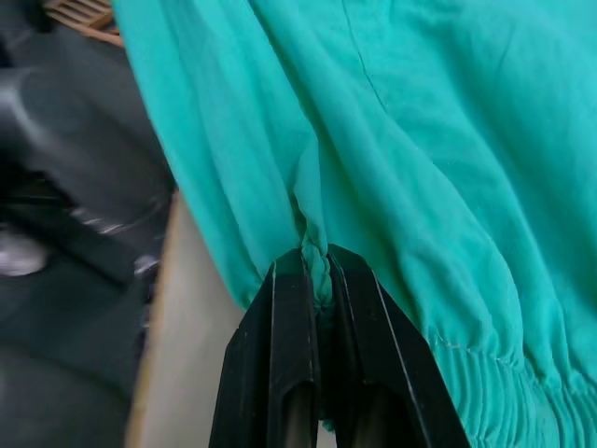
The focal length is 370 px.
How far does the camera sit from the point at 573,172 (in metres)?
0.11

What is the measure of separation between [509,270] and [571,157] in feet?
0.13

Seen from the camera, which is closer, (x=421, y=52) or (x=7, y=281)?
(x=421, y=52)

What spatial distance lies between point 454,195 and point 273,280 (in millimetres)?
65

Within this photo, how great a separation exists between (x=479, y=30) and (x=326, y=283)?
105 millimetres

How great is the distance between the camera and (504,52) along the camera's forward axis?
119 mm

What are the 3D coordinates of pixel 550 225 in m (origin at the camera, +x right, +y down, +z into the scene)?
(0.080, 0.001, 0.115)

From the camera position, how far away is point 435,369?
6.2cm

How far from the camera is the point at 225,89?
109 millimetres

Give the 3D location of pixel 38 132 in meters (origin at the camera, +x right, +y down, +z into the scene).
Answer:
(-0.219, -0.075, 0.303)

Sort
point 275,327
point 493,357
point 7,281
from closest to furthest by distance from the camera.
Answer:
point 275,327
point 493,357
point 7,281

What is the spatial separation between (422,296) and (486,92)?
75 millimetres

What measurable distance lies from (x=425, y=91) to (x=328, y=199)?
2.15 inches

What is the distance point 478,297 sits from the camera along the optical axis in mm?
97

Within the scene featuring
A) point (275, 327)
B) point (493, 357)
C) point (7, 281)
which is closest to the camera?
point (275, 327)

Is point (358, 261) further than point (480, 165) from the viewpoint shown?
No

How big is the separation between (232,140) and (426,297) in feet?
0.22

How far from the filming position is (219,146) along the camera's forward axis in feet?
0.34

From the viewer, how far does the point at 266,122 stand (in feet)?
0.36

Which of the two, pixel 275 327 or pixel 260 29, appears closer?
pixel 275 327

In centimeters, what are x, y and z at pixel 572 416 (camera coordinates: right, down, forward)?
(7.3, 5.2, 9.7)

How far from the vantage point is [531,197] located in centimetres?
11.6

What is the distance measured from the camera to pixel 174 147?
0.360 feet
